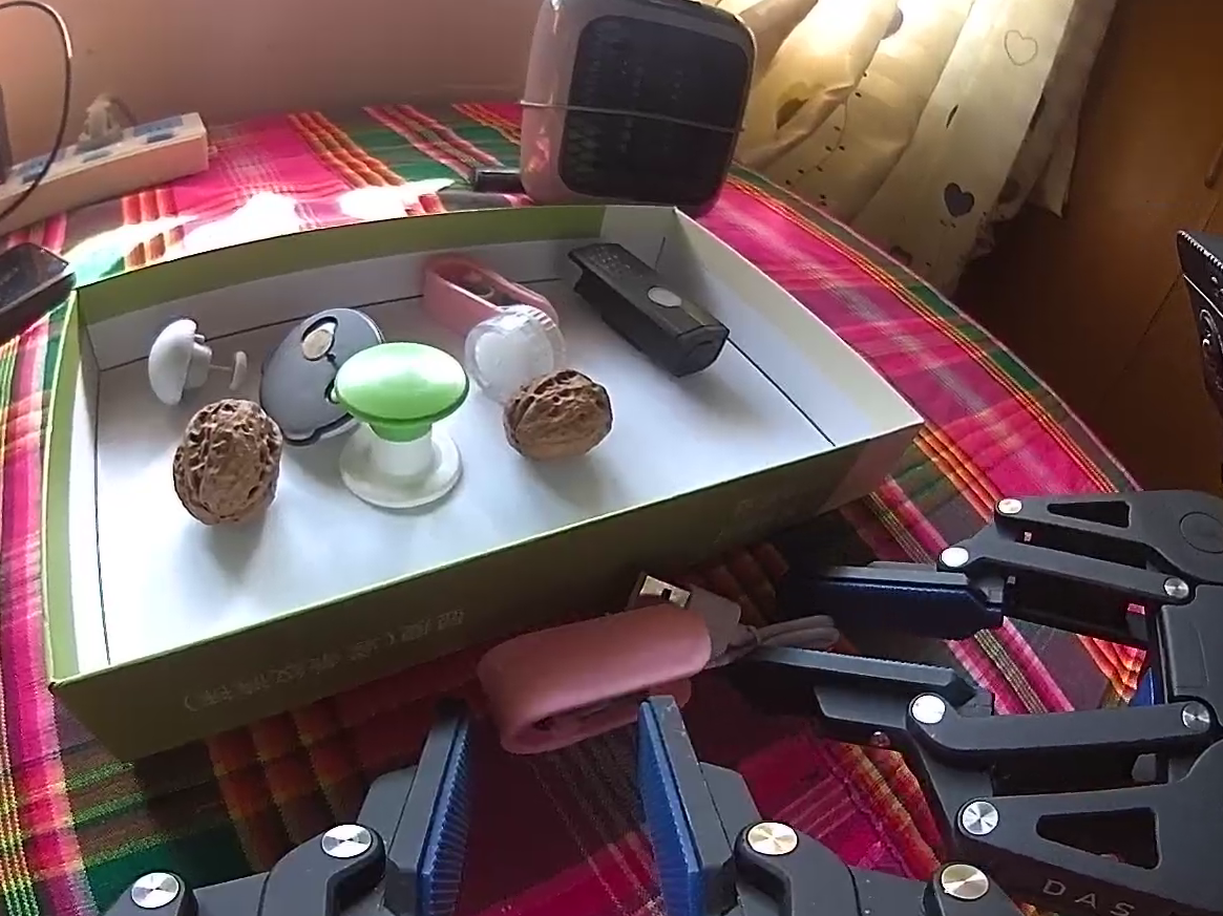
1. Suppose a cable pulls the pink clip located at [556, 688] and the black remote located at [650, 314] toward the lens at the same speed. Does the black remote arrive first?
No
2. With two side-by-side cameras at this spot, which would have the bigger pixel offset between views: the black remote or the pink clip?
The pink clip
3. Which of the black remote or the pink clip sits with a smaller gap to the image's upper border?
The black remote
